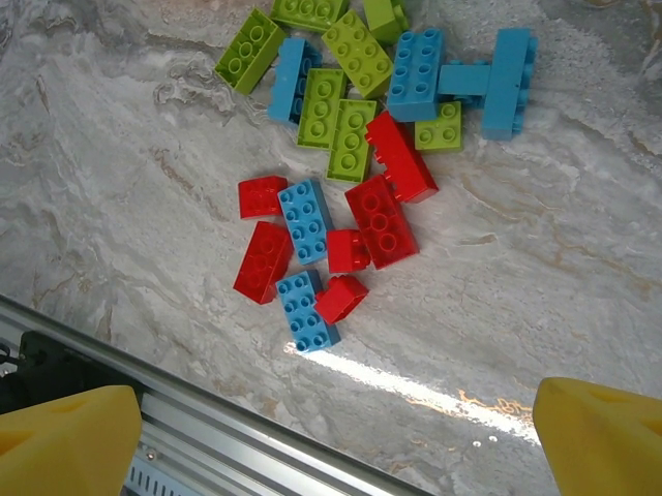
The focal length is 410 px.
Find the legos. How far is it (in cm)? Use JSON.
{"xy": [378, 217], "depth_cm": 29.9}
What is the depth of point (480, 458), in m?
0.292
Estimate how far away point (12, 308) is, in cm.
51.4
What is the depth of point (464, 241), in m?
0.294
